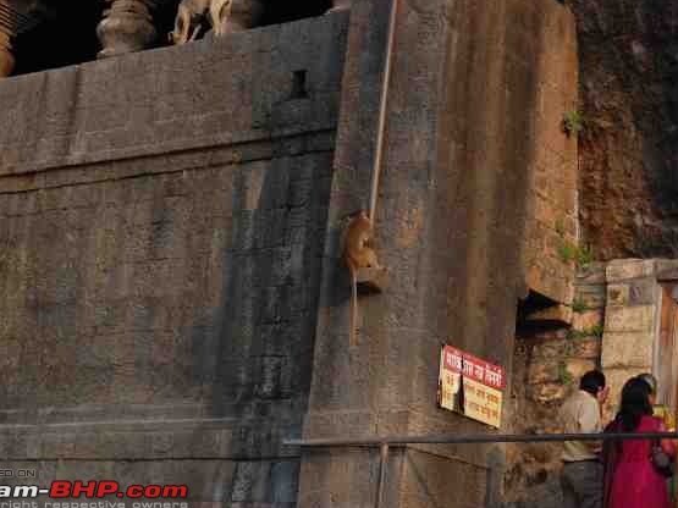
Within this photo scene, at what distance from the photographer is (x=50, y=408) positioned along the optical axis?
12.6m

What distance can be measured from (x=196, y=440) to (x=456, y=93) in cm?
303

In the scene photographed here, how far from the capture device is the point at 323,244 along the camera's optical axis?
458 inches

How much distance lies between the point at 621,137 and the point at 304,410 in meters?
3.09

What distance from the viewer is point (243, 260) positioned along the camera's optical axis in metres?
12.0

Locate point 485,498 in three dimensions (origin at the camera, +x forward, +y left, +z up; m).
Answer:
(10.76, -0.95, -1.59)

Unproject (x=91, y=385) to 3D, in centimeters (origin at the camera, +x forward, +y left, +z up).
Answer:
(1247, 186, -99)

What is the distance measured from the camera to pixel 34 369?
12.9m

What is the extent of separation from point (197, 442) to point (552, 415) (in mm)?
2514

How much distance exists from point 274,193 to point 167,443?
6.42 feet

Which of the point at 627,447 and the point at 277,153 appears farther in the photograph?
the point at 277,153

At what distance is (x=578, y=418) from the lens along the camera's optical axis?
35.0 ft

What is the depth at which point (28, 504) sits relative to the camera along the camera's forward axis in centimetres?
1232

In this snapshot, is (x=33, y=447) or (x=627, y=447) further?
(x=33, y=447)

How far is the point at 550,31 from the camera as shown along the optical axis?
12131mm

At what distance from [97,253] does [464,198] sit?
3.29 m

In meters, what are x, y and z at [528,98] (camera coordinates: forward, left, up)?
(11.77, -1.34, 1.10)

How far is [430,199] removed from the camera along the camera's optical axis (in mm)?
10723

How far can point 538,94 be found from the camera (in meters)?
11.9

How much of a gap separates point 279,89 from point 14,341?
9.60 feet
